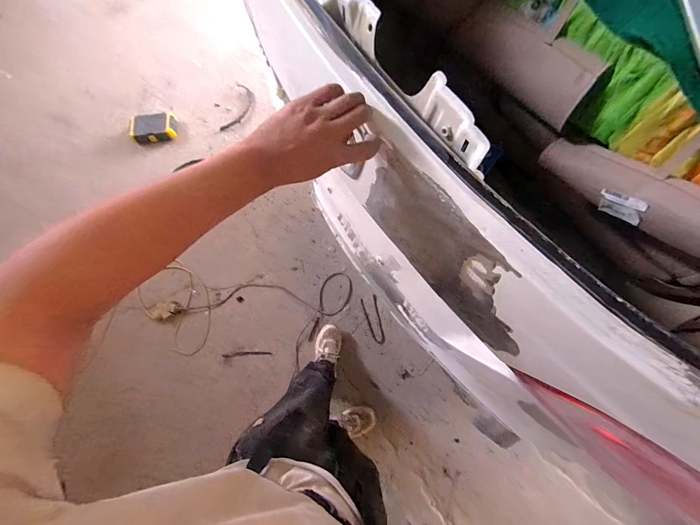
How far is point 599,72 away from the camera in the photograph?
566mm

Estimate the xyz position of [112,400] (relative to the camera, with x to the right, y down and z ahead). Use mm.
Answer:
(-1046, 606, 1343)

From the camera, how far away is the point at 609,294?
26.7 cm

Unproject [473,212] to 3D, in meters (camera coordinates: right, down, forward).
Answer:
(0.132, -0.054, 0.326)

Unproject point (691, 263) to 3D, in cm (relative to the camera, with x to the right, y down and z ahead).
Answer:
(70.7, 0.2, 63.1)

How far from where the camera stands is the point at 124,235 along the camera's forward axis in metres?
0.259

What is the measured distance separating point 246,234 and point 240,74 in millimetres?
1229

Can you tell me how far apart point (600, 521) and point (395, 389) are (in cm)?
91.7

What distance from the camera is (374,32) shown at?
1.213ft

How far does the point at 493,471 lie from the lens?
4.185 ft

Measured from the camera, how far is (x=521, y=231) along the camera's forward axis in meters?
0.301

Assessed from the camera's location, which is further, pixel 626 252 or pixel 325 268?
pixel 325 268

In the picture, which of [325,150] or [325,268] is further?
[325,268]

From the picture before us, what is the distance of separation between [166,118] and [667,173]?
2.149 m

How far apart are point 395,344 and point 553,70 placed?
3.595ft

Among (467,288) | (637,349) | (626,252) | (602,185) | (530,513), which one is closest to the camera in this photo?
(637,349)

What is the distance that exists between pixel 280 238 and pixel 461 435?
1239 millimetres

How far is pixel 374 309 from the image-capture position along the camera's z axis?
1.420m

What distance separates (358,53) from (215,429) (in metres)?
1.502

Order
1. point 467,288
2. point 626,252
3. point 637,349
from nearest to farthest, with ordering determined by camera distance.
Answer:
1. point 637,349
2. point 467,288
3. point 626,252

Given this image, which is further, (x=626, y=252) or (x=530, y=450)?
(x=530, y=450)

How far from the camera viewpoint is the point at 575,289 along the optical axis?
0.921ft

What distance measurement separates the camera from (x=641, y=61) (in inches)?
20.51
